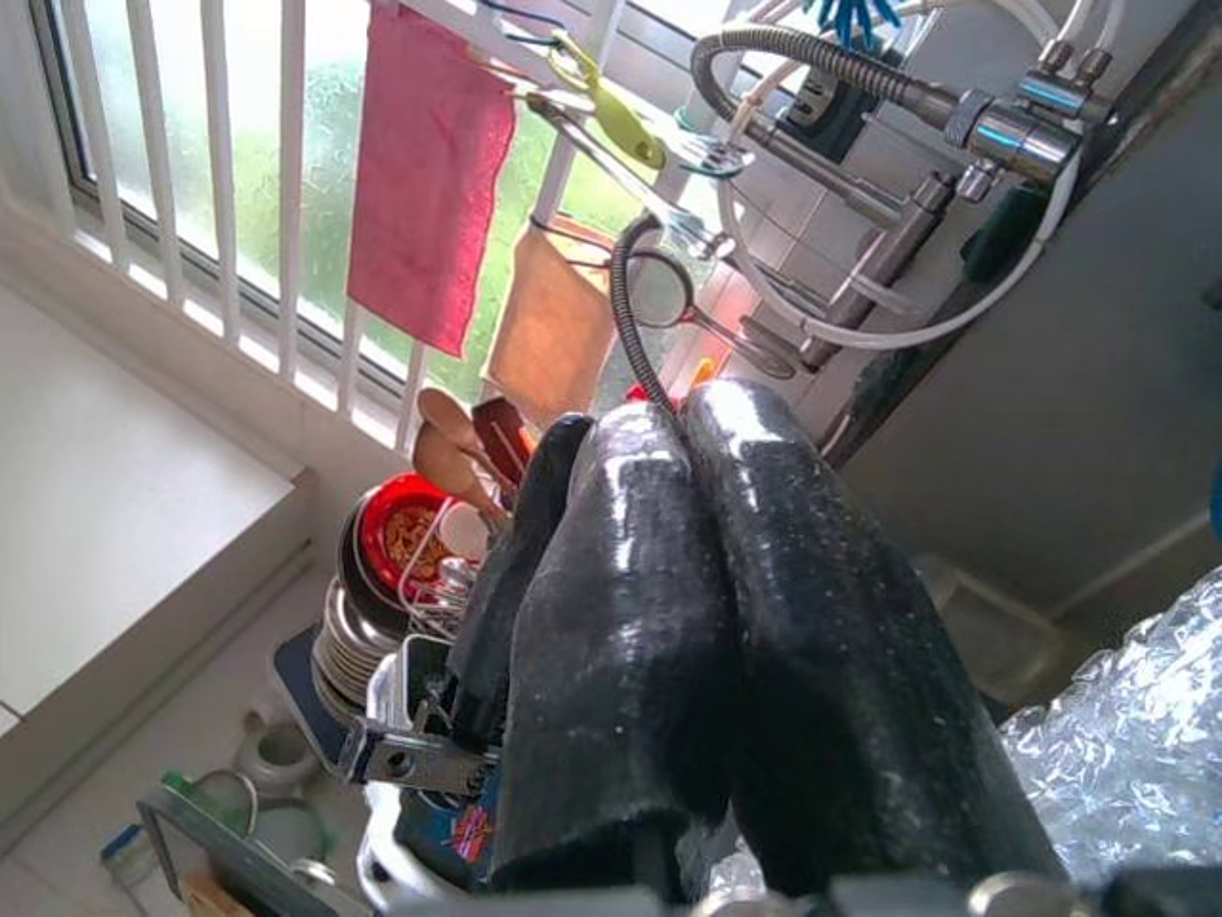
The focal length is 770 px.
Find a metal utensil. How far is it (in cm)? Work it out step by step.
Location: (707, 243)
Endpoints: (527, 104), (723, 255)
Size in pixels = sqrt((723 - 527)^2 + (255 - 104)^2) = 247 px
Real size ≈ 20.0 cm
Depth = focal length * real size / size in pixels = 770 * 20.0 / 247 = 62.3 cm
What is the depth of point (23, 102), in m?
1.041
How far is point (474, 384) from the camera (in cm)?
92.1
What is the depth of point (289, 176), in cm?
87.2
